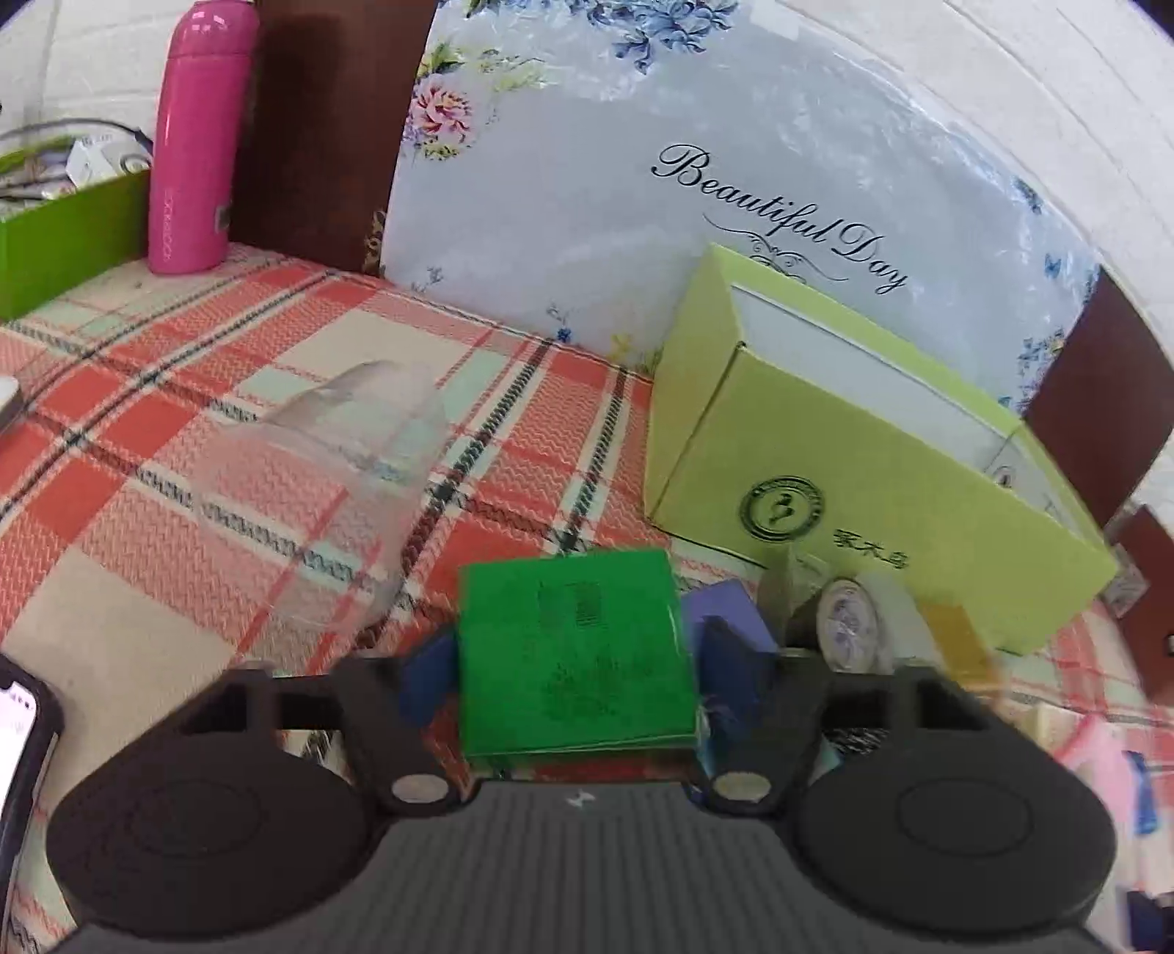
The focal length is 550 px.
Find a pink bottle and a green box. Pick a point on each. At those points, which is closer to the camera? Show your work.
Pink bottle: pixel (198, 140), depth ≈ 22.5 cm
Green box: pixel (576, 654), depth ≈ 13.2 cm
Depths: 13.2 < 22.5
Closer to the camera: green box
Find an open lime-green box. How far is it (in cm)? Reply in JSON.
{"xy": [873, 470], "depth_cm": 18.9}
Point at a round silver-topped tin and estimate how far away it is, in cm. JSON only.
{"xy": [844, 628], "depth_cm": 16.2}
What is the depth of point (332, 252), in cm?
33.1
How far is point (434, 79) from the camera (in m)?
0.248
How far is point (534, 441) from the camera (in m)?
0.244
